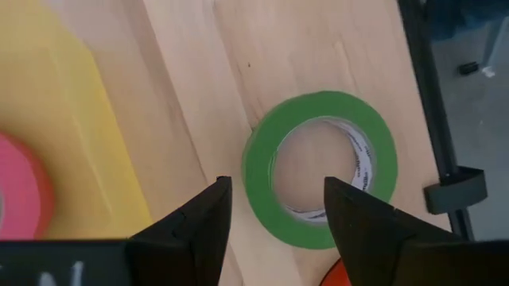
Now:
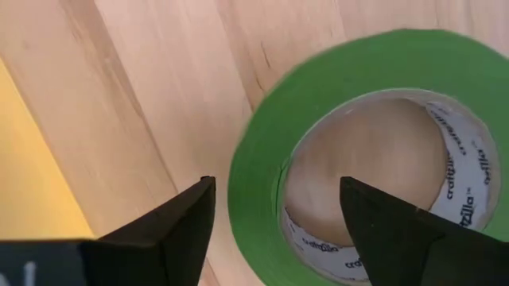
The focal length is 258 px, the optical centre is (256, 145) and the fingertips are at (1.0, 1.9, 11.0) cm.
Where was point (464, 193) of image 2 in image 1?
[363, 171]
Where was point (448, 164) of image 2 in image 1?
[356, 158]
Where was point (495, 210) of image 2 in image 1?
[376, 176]
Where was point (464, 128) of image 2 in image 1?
[359, 137]
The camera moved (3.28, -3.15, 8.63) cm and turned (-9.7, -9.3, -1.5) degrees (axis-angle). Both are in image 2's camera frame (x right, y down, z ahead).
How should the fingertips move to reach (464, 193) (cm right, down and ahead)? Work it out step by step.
In image 1: (363, 171)
Lens distortion: small
Without the rotation = (363, 171) rotated by (9.7, 9.3, 1.5) degrees = (415, 131)
Parallax in y = 131 − 193 = -62 px
Pixels from centre = 131 − 145 = -14 px
Depth = (focal length × move down − pixels from centre × move ahead) / parallax = (258 × (-3.15) − (-14) × 8.63) / (-62) = (-812.7 − (-120.82)) / (-62) = -691.88 / (-62) = 11.2 cm
Right of the camera = (x − centre x) × depth / focal length = (464 − 256) × 11.2 / 258 = 9.0 cm
Down from the camera = (y − centre y) × depth / focal length = (193 − 145) × 11.2 / 258 = 2.1 cm
Offset = (right, down, depth) − fingertips = (9.0, 2.1, 11.2) − (1.0, 1.9, 11.0) = (8.0, 0.2, 0.2) cm
Would closing now pinch that exact spot? no
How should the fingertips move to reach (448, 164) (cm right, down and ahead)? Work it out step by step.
In image 1: (356, 158)
Lens distortion: small
Without the rotation = (356, 158) rotated by (9.7, 9.3, 1.5) degrees = (409, 117)
Parallax in y = 117 − 164 = -47 px
Pixels from centre = 117 − 145 = -28 px
Depth = (focal length × move down − pixels from centre × move ahead) / parallax = (258 × (-3.15) − (-28) × 8.63) / (-47) = (-812.7 − (-241.64)) / (-47) = -571.06 / (-47) = 12.2 cm
Right of the camera = (x − centre x) × depth / focal length = (448 − 256) × 12.2 / 258 = 9.1 cm
Down from the camera = (y − centre y) × depth / focal length = (164 − 145) × 12.2 / 258 = 0.9 cm
Offset = (right, down, depth) − fingertips = (9.1, 0.9, 12.2) − (1.0, 1.9, 11.0) = (8.1, -1.0, 1.2) cm
Would closing now pinch that exact spot? no
